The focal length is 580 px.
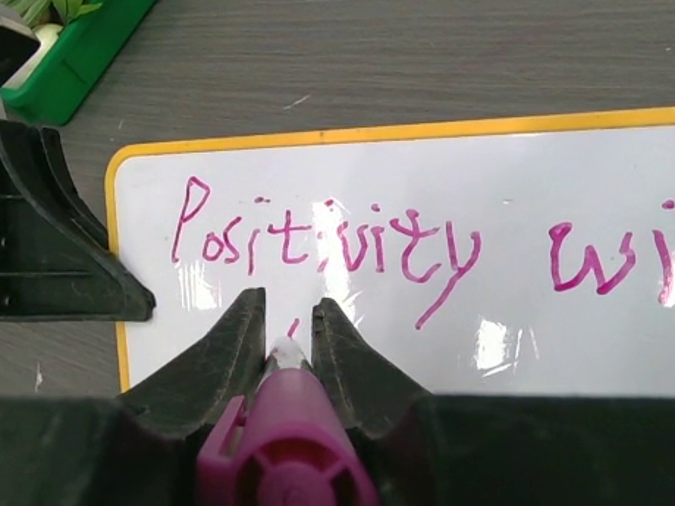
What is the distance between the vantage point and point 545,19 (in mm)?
407

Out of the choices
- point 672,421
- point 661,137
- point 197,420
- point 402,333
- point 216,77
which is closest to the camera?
point 672,421

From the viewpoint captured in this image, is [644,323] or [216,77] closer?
[644,323]

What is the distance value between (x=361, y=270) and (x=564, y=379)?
0.276ft

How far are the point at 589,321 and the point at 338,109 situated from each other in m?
0.282

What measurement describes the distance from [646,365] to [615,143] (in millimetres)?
74

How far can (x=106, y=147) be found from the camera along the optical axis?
1.701ft

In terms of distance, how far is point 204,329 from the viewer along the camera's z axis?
0.274 meters

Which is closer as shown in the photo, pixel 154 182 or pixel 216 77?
pixel 154 182

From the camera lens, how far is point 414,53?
0.435 metres

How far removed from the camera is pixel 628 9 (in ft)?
1.266

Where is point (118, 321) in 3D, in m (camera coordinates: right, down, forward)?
(-0.117, 0.037, 0.299)

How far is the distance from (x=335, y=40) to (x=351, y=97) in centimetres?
6.9

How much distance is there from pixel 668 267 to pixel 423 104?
0.818 ft

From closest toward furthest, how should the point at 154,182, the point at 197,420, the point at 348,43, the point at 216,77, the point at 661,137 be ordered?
the point at 197,420, the point at 661,137, the point at 154,182, the point at 348,43, the point at 216,77

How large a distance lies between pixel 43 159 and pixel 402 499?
0.306 metres

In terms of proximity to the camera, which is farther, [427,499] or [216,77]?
[216,77]

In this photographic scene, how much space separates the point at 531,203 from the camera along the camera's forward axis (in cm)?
20.5

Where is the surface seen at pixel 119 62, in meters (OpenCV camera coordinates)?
(-0.225, -0.197, 0.574)

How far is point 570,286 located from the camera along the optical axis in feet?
0.669

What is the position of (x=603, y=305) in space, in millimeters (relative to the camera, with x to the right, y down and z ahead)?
(90, 18, 200)

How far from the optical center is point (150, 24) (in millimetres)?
587

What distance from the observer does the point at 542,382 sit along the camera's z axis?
0.213 meters
